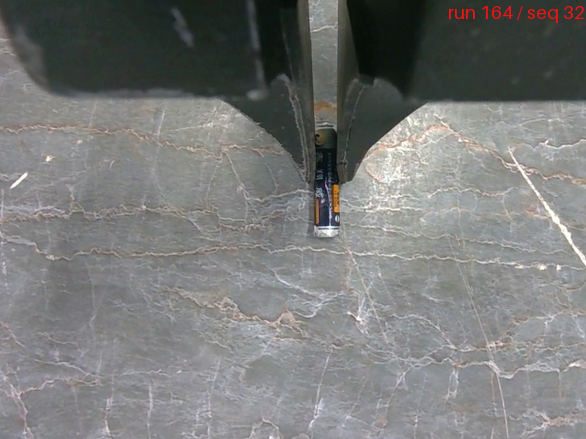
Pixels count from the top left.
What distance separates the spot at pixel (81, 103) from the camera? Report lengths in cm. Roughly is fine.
15 cm

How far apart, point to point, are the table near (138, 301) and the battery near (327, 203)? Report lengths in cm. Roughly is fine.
8 cm

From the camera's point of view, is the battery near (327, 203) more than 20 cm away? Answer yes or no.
no

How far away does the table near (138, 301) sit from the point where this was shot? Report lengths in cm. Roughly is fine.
15 cm

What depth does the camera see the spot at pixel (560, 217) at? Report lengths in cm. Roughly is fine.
15 cm

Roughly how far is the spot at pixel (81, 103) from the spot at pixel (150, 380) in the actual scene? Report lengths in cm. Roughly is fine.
11 cm

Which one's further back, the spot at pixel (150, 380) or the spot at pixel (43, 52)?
the spot at pixel (150, 380)

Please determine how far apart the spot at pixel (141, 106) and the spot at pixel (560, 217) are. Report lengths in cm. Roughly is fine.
17 cm

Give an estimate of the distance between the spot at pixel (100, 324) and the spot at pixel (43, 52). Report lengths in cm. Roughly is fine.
14 cm

